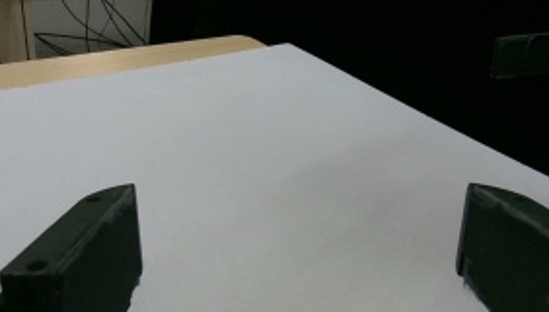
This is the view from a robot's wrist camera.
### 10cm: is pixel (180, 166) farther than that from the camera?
Yes.

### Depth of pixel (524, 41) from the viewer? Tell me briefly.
Depth: 25.3cm.

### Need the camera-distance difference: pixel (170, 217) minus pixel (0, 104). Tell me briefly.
-6.7cm, approximately.

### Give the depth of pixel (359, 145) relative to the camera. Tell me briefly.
Close to 45.6cm.

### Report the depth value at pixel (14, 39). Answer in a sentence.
The camera is 157.7cm from pixel (14, 39).

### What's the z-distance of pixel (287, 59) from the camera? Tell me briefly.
About 62.5cm.

